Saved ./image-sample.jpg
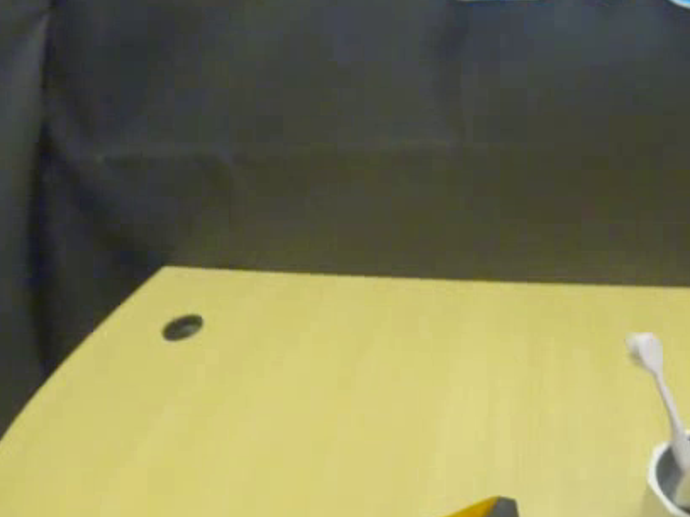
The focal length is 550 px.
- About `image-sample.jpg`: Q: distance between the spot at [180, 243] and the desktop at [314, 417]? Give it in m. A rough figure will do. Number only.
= 0.57
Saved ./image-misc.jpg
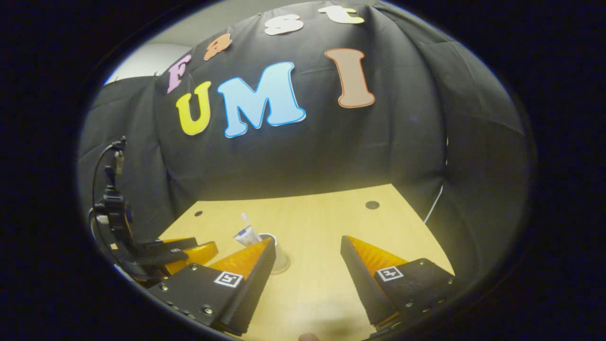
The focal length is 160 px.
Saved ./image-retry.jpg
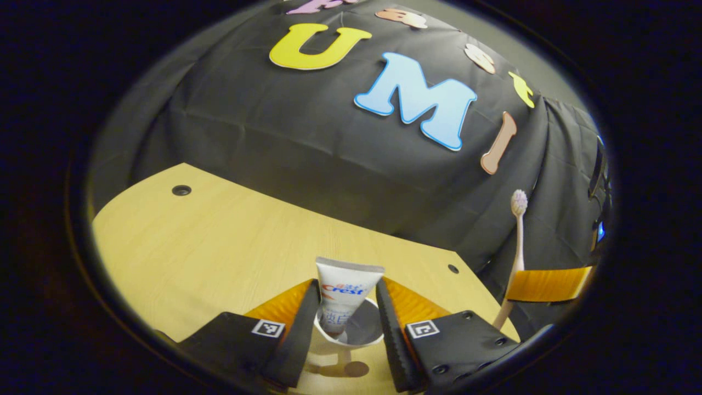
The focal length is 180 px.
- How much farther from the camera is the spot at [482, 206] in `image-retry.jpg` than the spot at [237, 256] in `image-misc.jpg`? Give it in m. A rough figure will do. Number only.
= 0.47
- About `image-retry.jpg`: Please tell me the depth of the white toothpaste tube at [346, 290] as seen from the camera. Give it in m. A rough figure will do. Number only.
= 0.10
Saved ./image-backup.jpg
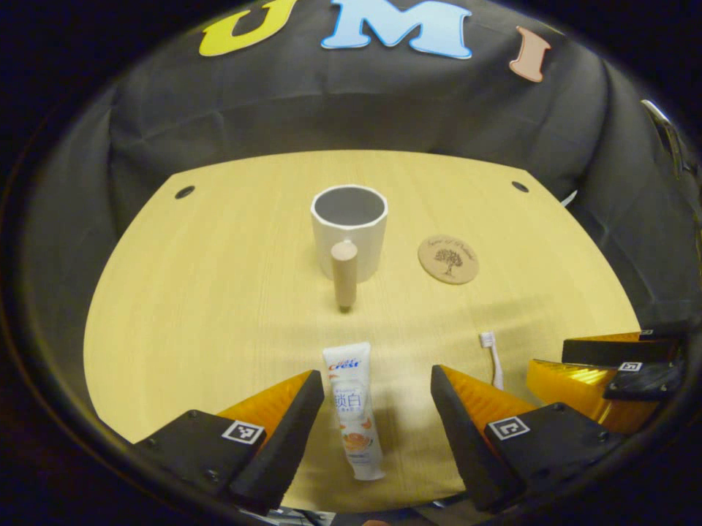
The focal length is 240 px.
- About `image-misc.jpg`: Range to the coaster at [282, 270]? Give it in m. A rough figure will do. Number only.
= 0.34
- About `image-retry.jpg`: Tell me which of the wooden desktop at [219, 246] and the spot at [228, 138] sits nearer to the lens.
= wooden desktop at [219, 246]
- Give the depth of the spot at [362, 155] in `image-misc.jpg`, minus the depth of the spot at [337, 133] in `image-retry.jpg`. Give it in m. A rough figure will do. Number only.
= 0.11
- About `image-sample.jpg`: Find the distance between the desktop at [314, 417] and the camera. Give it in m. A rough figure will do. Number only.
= 0.46
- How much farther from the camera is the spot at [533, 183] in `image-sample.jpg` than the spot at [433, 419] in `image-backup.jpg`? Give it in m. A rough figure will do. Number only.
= 0.46
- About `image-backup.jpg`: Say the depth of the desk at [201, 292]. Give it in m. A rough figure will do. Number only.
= 0.25
